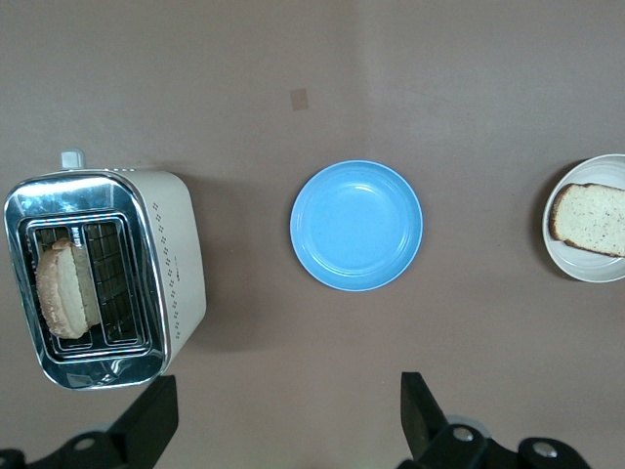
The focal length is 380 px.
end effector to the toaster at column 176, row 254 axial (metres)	0.308
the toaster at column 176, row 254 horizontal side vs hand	left
